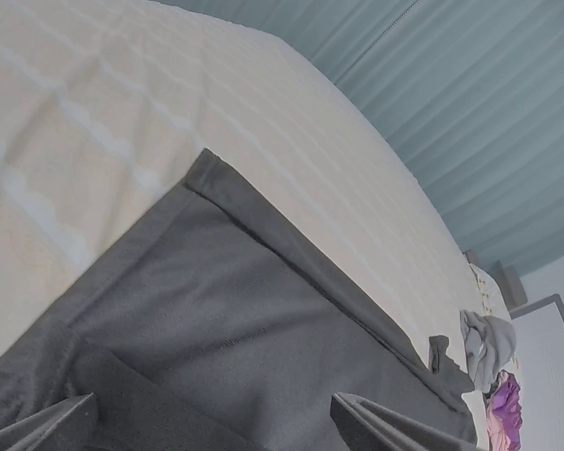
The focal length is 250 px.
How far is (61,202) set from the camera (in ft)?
0.38

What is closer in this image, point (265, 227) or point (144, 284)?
point (144, 284)

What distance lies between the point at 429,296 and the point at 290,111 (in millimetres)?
430

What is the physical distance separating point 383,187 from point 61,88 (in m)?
0.61

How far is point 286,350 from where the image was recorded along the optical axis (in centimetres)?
16.5

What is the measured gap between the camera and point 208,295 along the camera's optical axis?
0.15 meters

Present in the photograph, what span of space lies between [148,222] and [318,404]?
173 millimetres

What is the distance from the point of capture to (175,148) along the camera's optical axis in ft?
0.67

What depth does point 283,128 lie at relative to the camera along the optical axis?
0.39 metres

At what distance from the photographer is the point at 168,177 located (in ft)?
0.60

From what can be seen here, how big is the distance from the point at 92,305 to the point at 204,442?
91 millimetres

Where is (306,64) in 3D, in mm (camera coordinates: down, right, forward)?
(-683, 130, 1038)

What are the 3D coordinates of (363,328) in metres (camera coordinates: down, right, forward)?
(0.098, 0.085, 0.243)

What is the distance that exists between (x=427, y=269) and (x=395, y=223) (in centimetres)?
13.6

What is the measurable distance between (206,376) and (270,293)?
7.9 centimetres

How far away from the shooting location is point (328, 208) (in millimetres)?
336

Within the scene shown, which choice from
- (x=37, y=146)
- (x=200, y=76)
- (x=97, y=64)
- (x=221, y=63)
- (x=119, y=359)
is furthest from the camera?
(x=221, y=63)

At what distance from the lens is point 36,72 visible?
0.15 meters

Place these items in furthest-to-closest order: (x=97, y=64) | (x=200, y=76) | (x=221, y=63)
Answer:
(x=221, y=63) → (x=200, y=76) → (x=97, y=64)

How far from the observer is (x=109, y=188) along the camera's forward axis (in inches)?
5.62

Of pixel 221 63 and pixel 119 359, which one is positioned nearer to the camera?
pixel 119 359

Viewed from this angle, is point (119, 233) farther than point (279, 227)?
No

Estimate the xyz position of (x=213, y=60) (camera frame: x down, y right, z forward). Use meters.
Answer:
(-0.286, -0.099, 0.396)
